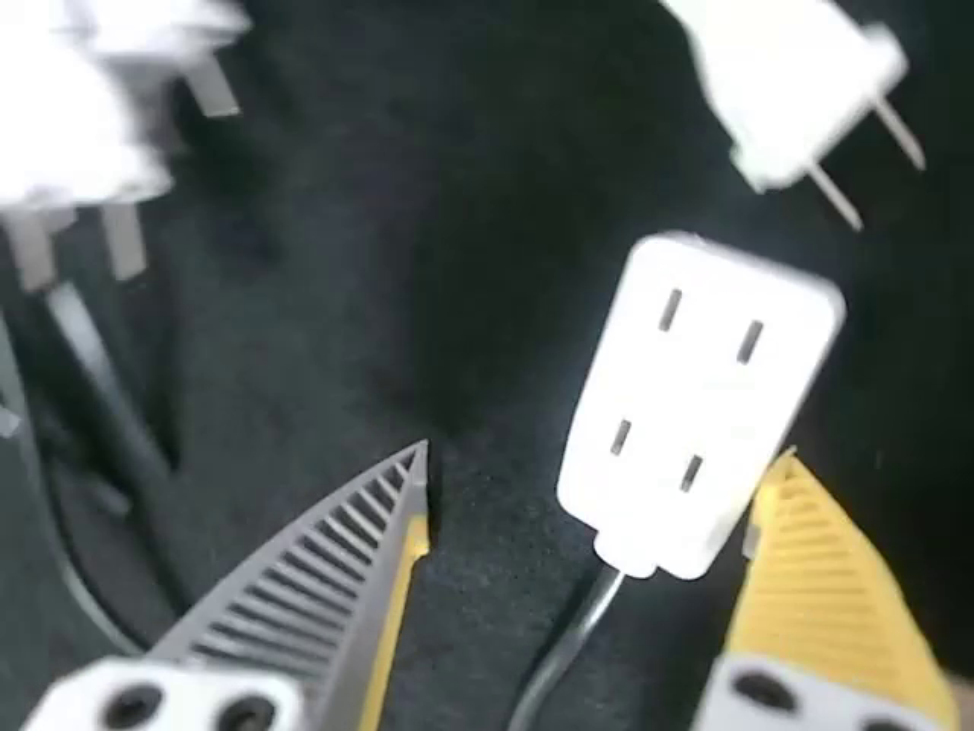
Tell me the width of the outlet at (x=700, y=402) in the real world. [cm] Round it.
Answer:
approximately 3 cm
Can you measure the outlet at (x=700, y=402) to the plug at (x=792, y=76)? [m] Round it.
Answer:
approximately 0.05 m
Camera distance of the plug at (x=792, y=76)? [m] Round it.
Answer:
approximately 0.11 m
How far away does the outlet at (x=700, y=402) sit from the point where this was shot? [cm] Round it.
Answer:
approximately 12 cm
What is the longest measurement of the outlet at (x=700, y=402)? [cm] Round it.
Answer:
approximately 6 cm
